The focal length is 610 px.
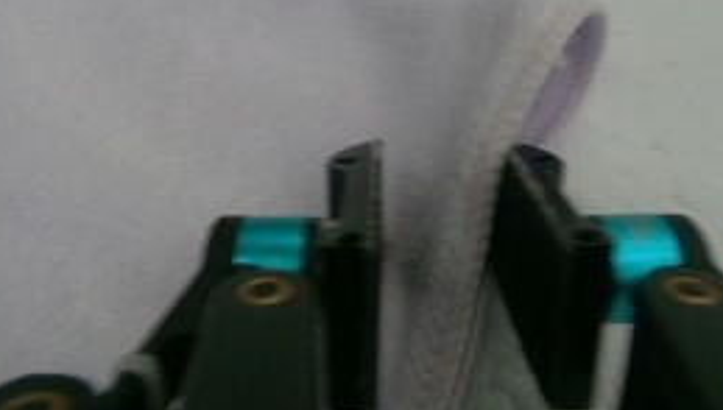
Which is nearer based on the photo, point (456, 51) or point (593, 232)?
point (593, 232)

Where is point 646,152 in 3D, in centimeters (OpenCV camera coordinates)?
(5.6, -1.0, 11.6)

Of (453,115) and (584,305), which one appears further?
(453,115)

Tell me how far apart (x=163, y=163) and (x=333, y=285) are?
0.078 meters

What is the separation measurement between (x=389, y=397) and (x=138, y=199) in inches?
2.98

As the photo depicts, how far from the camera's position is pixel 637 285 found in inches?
2.75

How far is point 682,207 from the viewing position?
111 mm

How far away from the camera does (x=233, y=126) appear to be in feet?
0.466

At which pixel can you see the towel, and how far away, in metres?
[65, 48], 0.165 metres

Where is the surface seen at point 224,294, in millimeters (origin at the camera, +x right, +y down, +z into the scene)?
(-16, 11, 73)

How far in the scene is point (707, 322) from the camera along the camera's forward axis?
0.063 m

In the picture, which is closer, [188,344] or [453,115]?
[188,344]

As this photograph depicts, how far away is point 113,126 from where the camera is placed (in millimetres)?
149

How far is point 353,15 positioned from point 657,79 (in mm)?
72

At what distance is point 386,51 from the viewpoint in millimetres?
141

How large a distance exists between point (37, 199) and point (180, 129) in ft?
0.113

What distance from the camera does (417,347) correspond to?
90 mm

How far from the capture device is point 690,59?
0.125 metres
